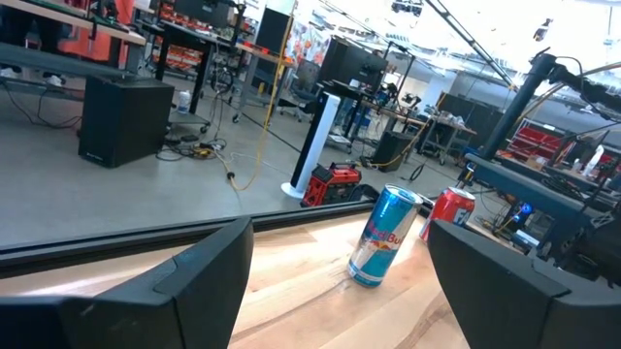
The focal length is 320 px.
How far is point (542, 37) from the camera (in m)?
3.83
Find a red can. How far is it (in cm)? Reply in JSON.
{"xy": [453, 207], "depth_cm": 57.5}
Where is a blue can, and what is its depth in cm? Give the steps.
Pixel: (398, 206)
Endpoints: (360, 282), (406, 189)
Apparent size = sqrt((406 - 360)**2 + (282 - 189)**2) = 104 px
Physical size ~ 13.6 cm
Distance from the camera = focal length * physical size / apparent size = 320 * 13.6 / 104 = 41.8 cm
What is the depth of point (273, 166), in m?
3.13
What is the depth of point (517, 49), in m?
4.10
